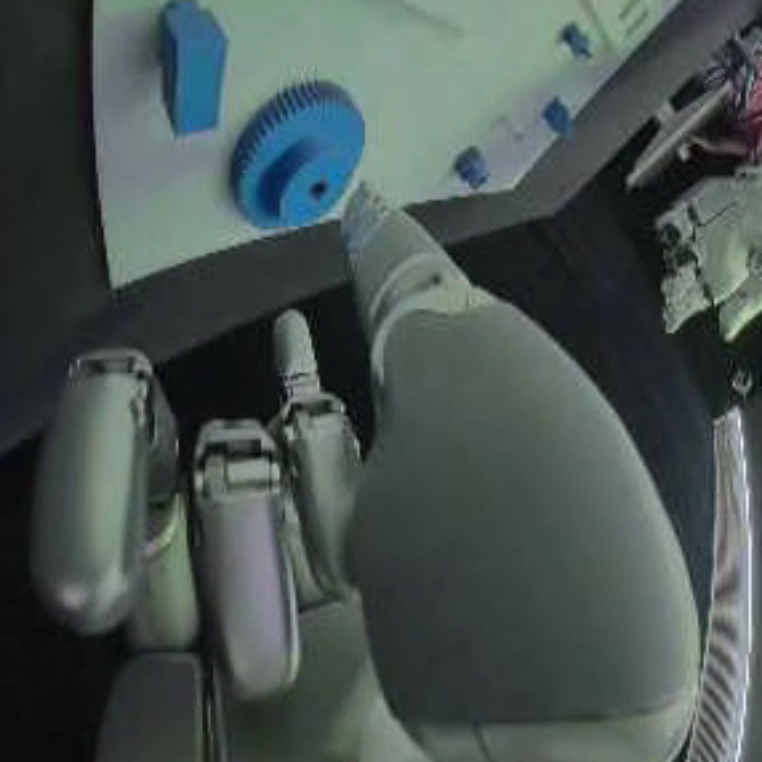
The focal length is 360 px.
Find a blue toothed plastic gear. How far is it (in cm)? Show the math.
Position in the image: (299, 153)
Opposite edges: (260, 228), (332, 85)
Apparent size = sqrt((332 - 260)^2 + (228 - 85)^2) = 160 px
True size: about 5.7 cm
Distance from the camera = focal length * true size / apparent size = 360 * 5.7 / 160 = 12.8 cm
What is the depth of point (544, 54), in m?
0.187
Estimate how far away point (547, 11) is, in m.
0.149
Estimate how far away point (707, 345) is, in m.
2.027
